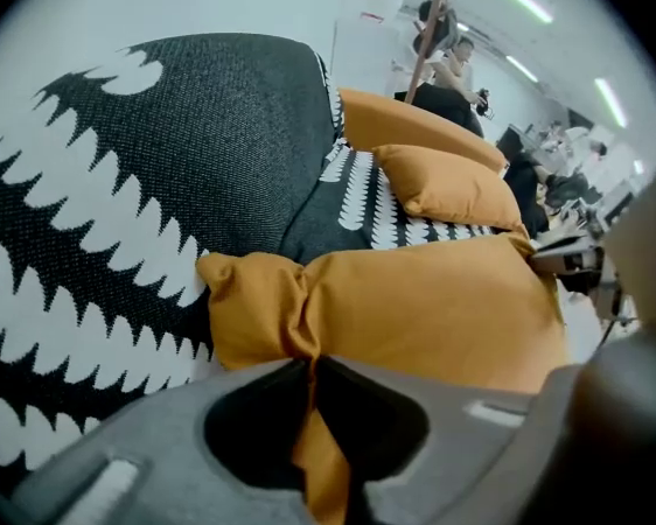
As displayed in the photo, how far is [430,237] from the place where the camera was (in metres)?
0.316

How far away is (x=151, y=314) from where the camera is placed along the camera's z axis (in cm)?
7.2

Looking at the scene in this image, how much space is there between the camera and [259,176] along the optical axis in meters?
0.163

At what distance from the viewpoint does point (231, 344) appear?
10.2cm

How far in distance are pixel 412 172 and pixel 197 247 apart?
32.2cm

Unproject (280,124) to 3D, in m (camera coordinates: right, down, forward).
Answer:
(-0.055, -0.175, 0.187)

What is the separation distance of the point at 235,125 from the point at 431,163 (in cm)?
30.2

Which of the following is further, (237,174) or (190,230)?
(237,174)

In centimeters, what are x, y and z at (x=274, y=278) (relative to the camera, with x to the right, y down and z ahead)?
(-3.6, 1.1, 11.7)

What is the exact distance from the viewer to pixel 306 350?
0.101 metres

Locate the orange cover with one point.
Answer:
[439,317]

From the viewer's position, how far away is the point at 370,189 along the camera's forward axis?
1.191 feet

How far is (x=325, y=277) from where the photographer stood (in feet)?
0.416

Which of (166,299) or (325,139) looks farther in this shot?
(325,139)

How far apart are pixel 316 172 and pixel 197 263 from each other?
0.305 meters

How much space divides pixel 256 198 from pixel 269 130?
0.085m

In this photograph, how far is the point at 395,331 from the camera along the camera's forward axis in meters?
0.118

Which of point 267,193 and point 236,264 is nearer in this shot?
point 236,264
